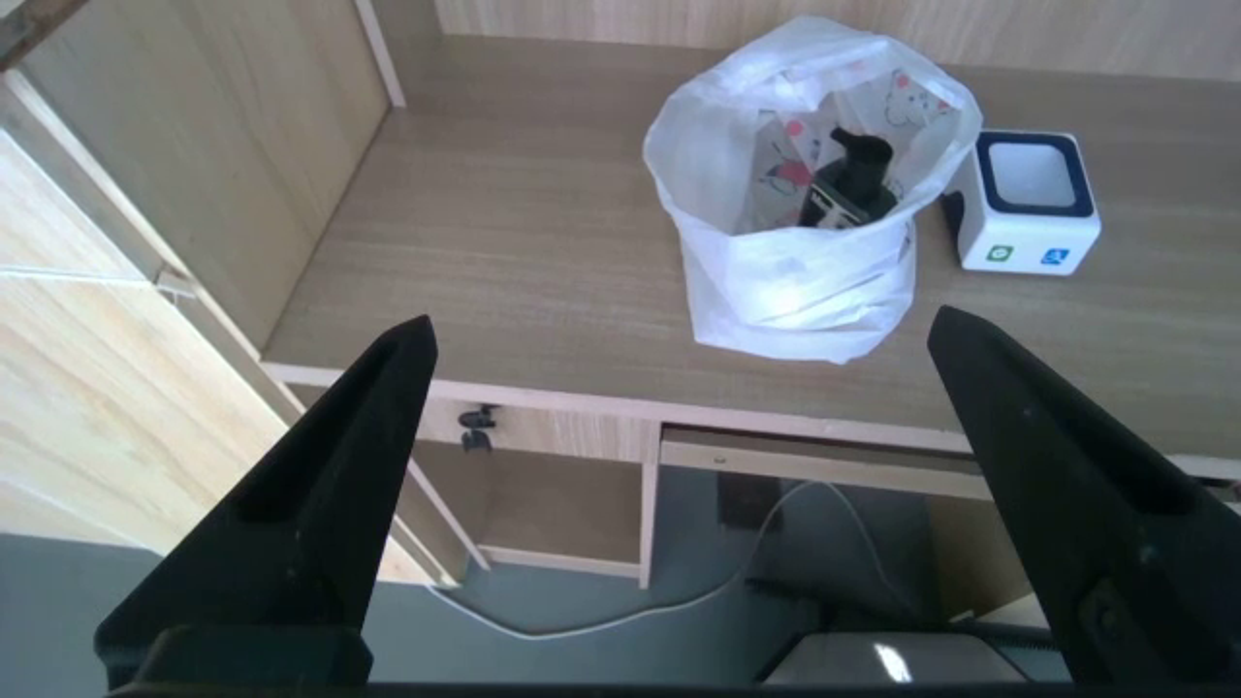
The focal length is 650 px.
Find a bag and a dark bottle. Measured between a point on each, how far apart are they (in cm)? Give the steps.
Bag: pixel (799, 289), depth ≈ 43.7 cm
Dark bottle: pixel (850, 200), depth ≈ 45.6 cm
Gap in the image plane ≈ 7.7 cm
Depth gap = 45.6 - 43.7 = 1.9 cm
Total distance = √(gap in the image plane² + depth gap²) = √(7.7² + 1.9²) = 7.9 cm
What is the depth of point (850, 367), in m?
0.491
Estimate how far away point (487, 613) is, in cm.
104.8
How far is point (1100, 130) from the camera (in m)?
0.651
